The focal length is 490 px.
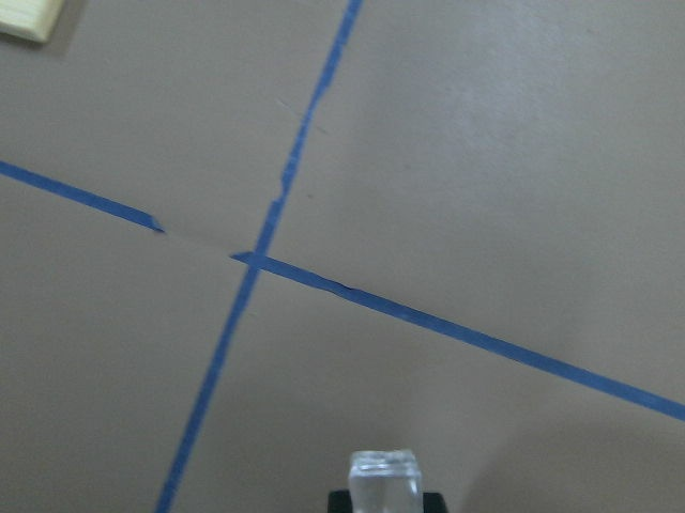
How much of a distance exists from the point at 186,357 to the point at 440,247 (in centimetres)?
19.6

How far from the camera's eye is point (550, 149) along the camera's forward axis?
355 millimetres

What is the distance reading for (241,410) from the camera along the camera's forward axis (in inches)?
13.53

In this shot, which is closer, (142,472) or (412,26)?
(142,472)

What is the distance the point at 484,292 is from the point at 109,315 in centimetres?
26.9

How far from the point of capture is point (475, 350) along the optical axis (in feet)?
1.114

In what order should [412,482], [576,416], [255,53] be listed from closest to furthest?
1. [412,482]
2. [576,416]
3. [255,53]

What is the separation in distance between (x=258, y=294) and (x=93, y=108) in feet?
0.648

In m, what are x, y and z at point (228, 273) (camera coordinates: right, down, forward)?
(-0.083, 0.013, 0.358)

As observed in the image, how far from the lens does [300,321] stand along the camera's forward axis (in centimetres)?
35.0

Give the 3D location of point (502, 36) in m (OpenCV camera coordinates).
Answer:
(0.119, -0.163, 0.370)

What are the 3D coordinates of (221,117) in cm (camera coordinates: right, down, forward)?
(-9.3, -10.5, 37.6)

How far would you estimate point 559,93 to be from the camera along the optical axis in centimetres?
36.1

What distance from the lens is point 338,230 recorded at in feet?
1.173

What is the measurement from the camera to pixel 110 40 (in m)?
0.392

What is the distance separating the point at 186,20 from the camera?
1.279ft

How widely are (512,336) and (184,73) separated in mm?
313

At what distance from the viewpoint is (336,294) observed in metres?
0.351

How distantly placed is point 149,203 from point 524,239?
0.902 feet

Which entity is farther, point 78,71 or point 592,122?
point 78,71

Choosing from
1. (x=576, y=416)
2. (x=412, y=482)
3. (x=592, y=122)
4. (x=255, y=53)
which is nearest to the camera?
(x=412, y=482)

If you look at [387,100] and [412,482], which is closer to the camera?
[412,482]

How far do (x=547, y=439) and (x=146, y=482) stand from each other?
274 millimetres
